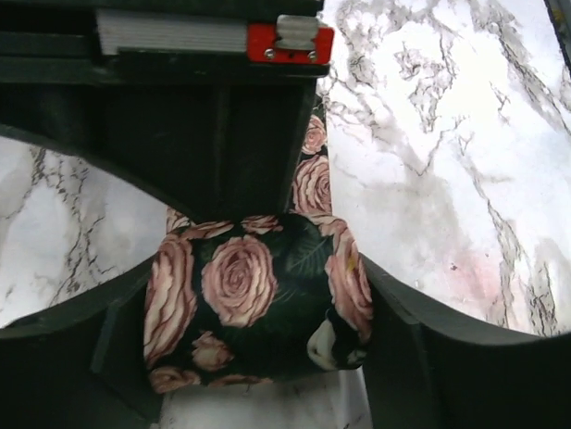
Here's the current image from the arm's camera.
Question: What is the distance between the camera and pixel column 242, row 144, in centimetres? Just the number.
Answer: 10.8

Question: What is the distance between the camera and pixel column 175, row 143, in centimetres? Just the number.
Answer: 10.4

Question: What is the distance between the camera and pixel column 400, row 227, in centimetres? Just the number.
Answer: 17.9

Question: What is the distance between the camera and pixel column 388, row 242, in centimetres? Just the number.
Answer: 17.4

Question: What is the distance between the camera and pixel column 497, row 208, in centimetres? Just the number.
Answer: 19.4

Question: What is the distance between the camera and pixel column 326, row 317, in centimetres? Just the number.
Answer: 10.0

